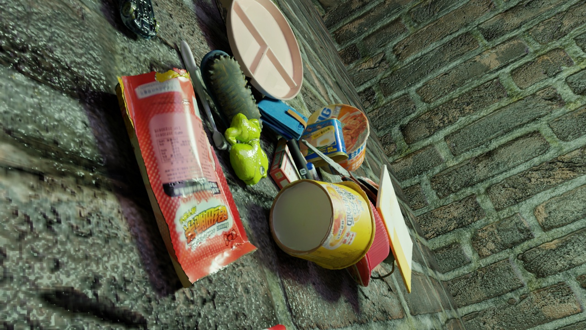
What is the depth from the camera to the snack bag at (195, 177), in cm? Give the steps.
Opposite edges: (140, 74), (217, 272)
Physical size across the view ≈ 21.6 cm
Apparent size = √((217 - 140)² + (272 - 74)²) = 212 px
Focal length ≈ 420 px
Distance = focal length × physical size / apparent size = 420 × 21.6 / 212 = 42.8 cm
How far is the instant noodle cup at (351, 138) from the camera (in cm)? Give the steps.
Opposite edges: (315, 111), (360, 166)
Physical size across the view ≈ 16.8 cm
Apparent size = √((360 - 315)² + (166 - 111)²) = 71 px
Distance = focal length × physical size / apparent size = 420 × 16.8 / 71 = 99.4 cm
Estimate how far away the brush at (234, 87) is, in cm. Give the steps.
Opposite edges: (214, 50), (247, 119)
Physical size across the view ≈ 11.3 cm
Apparent size = √((247 - 214)² + (119 - 50)²) = 76 px
Distance = focal length × physical size / apparent size = 420 × 11.3 / 76 = 62.4 cm
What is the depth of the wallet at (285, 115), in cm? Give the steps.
Opposite edges: (258, 103), (302, 132)
Physical size across the view ≈ 10.5 cm
Apparent size = √((302 - 258)² + (132 - 103)²) = 53 px
Distance = focal length × physical size / apparent size = 420 × 10.5 / 53 = 83.2 cm
